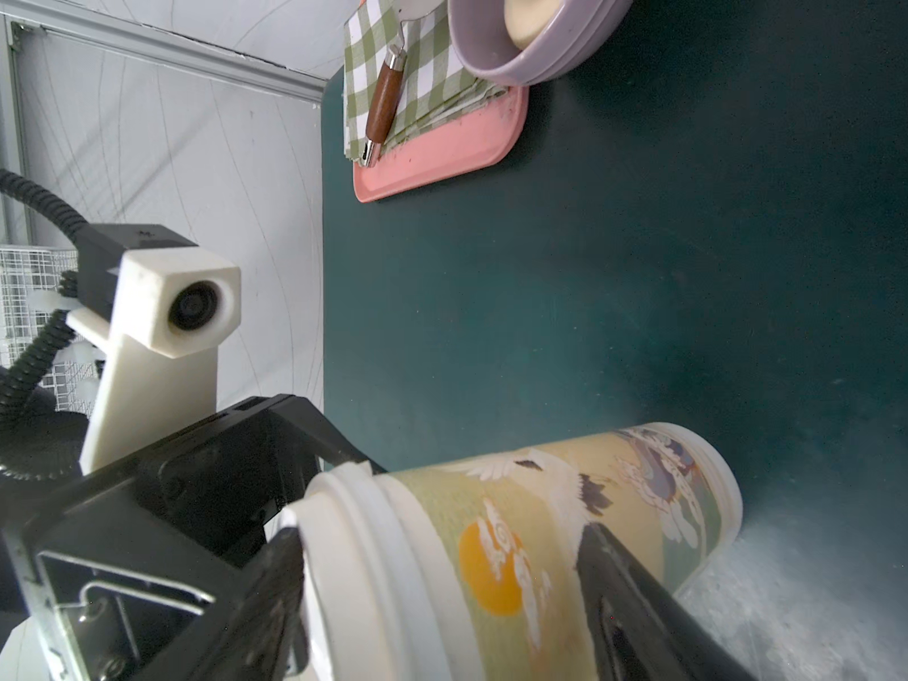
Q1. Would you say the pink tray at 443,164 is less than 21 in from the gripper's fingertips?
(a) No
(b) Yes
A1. b

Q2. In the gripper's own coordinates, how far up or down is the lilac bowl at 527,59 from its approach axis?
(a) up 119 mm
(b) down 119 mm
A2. a

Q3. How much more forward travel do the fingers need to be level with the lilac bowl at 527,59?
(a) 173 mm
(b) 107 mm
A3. a

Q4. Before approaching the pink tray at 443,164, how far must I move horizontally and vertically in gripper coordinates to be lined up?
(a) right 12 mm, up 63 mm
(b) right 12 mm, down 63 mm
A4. a

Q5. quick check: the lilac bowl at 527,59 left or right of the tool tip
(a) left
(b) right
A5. b

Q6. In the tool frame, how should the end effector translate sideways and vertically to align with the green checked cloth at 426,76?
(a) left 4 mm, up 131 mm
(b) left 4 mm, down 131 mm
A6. a

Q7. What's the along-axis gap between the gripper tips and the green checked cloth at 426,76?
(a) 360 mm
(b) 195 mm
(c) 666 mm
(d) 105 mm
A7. a

